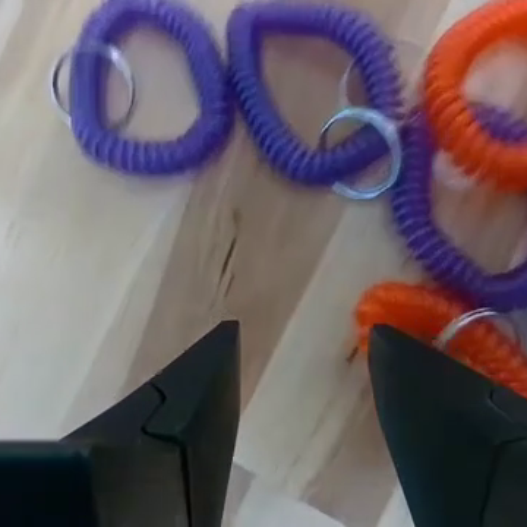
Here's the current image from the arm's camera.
To push the purple coil at pixel (150, 158) off the nearer of the photo's left and right edges, which side of it do I poke, right or left? right
Of the two upright gridlines in a rule-of-thirds overlay, which one, left or right, is closer to the purple coil at pixel (150, 158)? left
